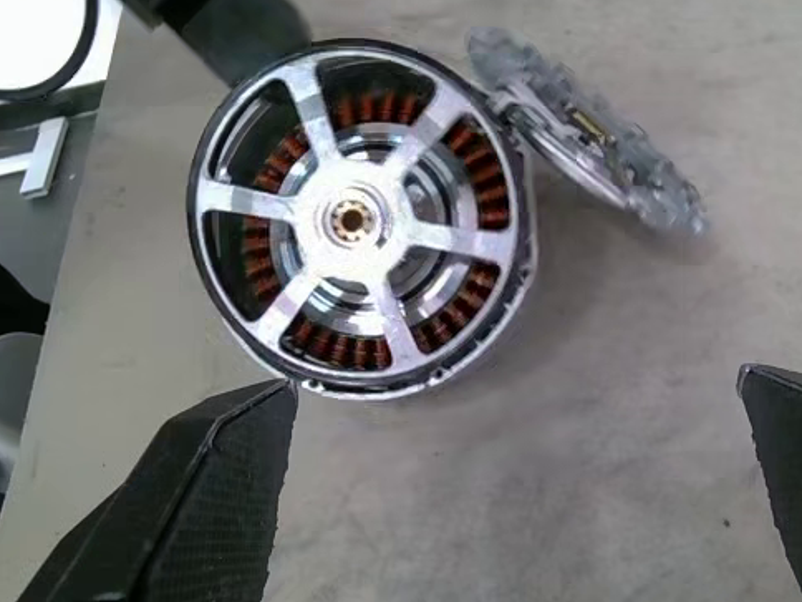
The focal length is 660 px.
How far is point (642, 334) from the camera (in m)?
0.183
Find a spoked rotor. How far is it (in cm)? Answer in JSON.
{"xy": [357, 221], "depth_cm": 15.6}
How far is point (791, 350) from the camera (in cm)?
17.7
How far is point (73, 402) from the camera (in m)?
0.194
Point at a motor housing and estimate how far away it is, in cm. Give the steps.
Pixel: (496, 289)
Edges: (270, 65), (455, 374)
Span in pixels = √((455 - 270)² + (374 - 65)²) = 360 px
True span ≈ 8.6 cm
Depth = focal length · true span / span in pixels = 660 · 8.6 / 360 = 15.8 cm
